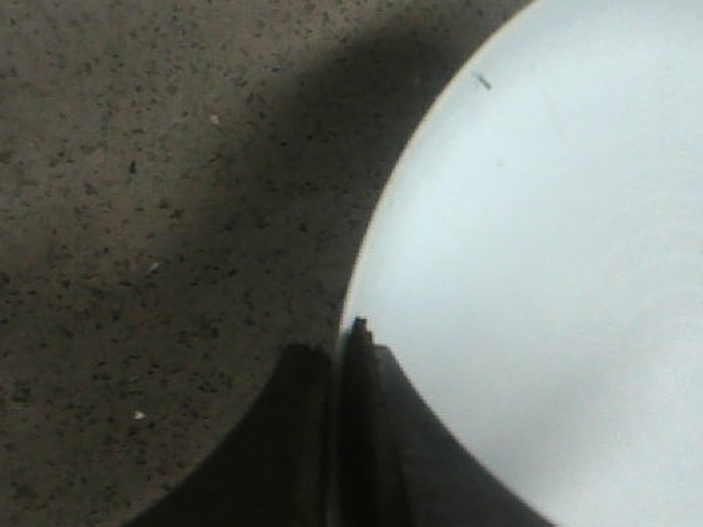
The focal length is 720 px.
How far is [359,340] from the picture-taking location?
0.128 m

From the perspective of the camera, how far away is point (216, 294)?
0.694 feet

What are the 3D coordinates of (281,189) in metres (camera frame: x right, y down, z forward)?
(-0.022, -0.023, 0.222)

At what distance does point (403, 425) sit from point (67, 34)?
170mm

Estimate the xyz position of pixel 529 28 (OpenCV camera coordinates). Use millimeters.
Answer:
(38, -50, 154)

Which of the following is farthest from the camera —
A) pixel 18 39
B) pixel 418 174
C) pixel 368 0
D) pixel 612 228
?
pixel 368 0

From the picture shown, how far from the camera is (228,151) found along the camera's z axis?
0.718ft

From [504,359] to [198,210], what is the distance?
0.327 ft

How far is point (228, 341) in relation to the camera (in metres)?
0.211

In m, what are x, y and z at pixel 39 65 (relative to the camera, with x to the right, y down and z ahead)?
(-0.089, -0.057, 0.205)

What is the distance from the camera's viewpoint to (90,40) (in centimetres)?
21.1

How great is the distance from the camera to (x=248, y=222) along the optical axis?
0.714ft

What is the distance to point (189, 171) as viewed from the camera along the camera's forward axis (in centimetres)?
21.4

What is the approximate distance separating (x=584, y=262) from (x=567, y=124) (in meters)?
0.033

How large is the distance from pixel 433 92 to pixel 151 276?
0.370 ft

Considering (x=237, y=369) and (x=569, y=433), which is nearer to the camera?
(x=569, y=433)

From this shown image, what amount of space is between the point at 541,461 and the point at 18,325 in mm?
138

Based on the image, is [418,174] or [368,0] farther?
[368,0]

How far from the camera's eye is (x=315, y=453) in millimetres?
88

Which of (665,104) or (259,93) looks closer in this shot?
(665,104)

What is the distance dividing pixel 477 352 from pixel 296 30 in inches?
4.96

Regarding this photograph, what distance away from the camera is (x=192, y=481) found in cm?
7.9

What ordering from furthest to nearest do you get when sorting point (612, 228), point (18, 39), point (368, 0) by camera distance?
point (368, 0) → point (18, 39) → point (612, 228)
